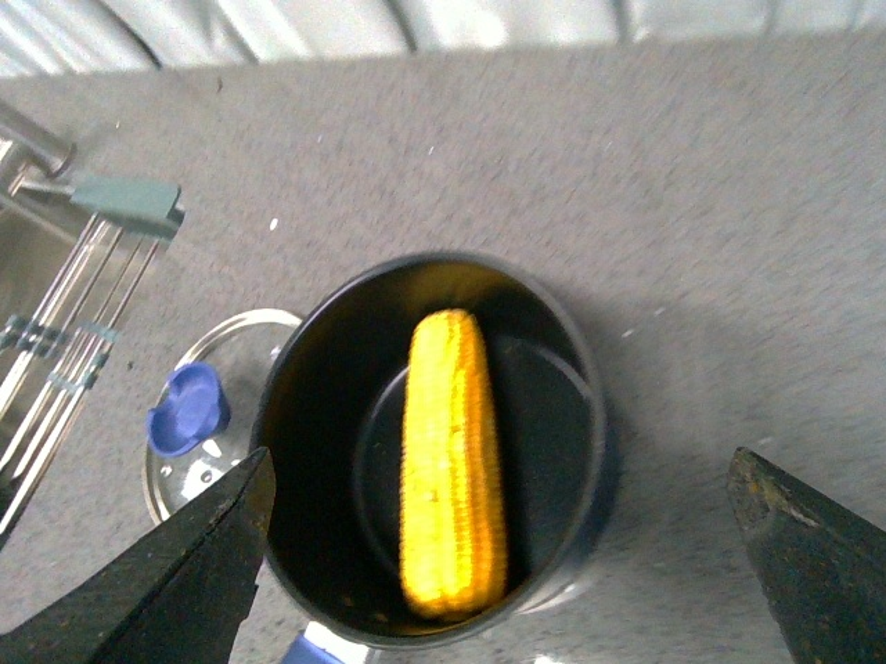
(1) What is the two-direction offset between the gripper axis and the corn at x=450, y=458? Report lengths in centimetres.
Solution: Shift 0.5 centimeters left and 11.1 centimeters down.
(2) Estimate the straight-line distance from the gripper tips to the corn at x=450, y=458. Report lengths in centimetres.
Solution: Around 16.5 centimeters to the corn at x=450, y=458.
